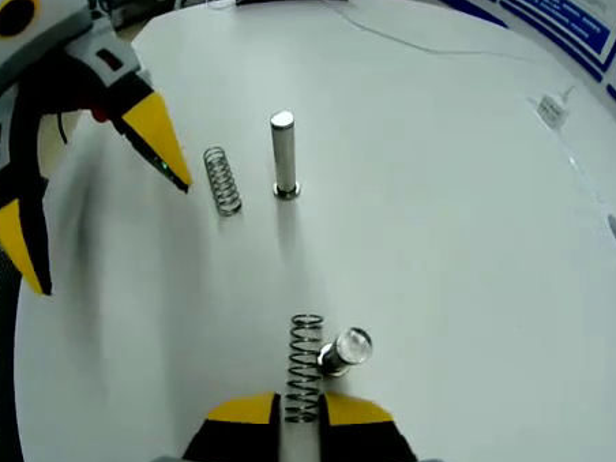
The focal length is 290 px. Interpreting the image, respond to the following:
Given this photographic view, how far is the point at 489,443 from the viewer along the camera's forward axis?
102mm

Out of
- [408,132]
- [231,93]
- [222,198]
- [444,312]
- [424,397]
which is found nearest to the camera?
[424,397]

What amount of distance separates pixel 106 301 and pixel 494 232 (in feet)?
0.844

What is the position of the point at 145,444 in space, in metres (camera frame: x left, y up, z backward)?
(0.085, -0.109, -0.100)

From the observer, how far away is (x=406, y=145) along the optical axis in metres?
0.208

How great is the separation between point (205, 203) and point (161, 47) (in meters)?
0.347

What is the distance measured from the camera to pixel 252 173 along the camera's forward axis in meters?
0.188

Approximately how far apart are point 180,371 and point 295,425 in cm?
6.4

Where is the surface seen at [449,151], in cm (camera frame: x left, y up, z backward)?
(-11.4, 6.6, -20.8)

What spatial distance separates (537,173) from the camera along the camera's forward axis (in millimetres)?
208

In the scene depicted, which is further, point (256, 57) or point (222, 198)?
point (256, 57)

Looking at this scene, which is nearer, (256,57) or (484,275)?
(484,275)

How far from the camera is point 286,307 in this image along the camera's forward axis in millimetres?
143

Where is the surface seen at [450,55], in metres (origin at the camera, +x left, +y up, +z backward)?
(-0.207, 0.262, -0.325)

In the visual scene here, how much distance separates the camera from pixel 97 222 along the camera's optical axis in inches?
6.63

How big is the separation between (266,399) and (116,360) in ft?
0.318

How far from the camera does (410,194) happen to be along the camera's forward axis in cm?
18.3

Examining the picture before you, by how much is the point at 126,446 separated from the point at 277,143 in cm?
18.2

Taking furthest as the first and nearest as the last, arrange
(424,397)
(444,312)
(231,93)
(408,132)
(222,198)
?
(231,93), (408,132), (222,198), (444,312), (424,397)

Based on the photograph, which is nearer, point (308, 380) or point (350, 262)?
point (308, 380)

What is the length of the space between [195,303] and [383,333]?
0.330 feet

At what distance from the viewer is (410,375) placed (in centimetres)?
12.5

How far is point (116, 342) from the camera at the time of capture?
12.8cm
